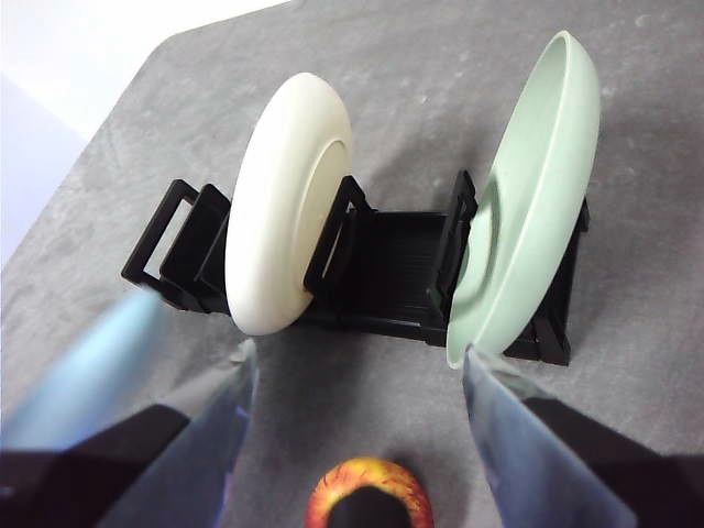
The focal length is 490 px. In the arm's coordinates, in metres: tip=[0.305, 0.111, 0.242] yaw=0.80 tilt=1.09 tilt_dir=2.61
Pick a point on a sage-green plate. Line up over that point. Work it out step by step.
Sage-green plate: pixel (519, 268)
Spot straight below the gripper: (514, 523)
Gap right in the image ≈ 0.043 m
Gap up in the image ≈ 0.064 m
Image right, in the arm's axes = (cos(yaw), sin(yaw)) = (cos(0.80), sin(0.80)) = (0.697, 0.717)
Image up, in the arm's axes = (-sin(yaw), cos(yaw)) = (-0.717, 0.697)
Move = gap right × image right + gap up × image up = 0.043 × (0.697, 0.717) + 0.064 × (-0.717, 0.697) = (-0.016, 0.075) m
Goal = tip + move = (0.305, 0.111) + (-0.016, 0.075) = (0.289, 0.186) m
Distance to move = √((-0.016)² + 0.075²) = 0.077 m
Already lined up (within 0.02 m)? 0.077 ≥ 0.02, so no
